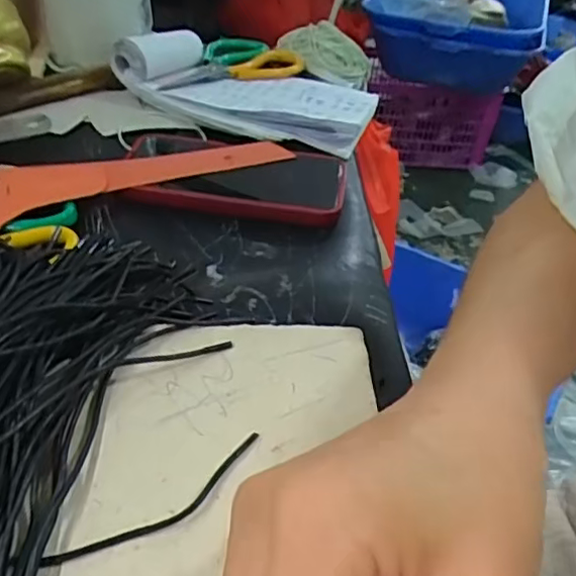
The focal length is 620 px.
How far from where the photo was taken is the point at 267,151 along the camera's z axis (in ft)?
1.59

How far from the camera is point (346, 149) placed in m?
0.53

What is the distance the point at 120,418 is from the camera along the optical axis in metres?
0.27

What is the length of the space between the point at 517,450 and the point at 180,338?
187 mm

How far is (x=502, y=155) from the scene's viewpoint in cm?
245.4

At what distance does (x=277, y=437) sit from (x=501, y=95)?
2336mm

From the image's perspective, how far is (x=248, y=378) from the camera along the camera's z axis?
0.29 m

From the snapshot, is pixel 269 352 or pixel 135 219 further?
pixel 135 219

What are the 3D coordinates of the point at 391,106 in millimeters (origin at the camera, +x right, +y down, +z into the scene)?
(376, -659, 2236)

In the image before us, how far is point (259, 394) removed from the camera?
0.28 metres

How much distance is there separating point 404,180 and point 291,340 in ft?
6.40

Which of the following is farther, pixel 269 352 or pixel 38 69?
pixel 38 69

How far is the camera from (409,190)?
2131 millimetres

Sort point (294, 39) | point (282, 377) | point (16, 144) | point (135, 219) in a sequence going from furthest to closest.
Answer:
point (294, 39) → point (16, 144) → point (135, 219) → point (282, 377)

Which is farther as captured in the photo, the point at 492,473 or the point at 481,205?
the point at 481,205

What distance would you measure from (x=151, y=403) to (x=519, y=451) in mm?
171

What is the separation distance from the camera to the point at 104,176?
0.44m

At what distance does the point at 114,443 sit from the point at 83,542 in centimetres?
4.6

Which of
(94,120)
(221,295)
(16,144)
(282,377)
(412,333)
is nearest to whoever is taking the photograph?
(282,377)

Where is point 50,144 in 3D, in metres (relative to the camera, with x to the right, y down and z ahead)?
(-0.189, -0.114, 0.489)

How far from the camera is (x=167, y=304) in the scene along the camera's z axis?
1.066 feet

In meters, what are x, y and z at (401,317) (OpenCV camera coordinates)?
(0.254, 0.067, 1.378)

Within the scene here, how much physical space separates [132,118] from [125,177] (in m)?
0.13
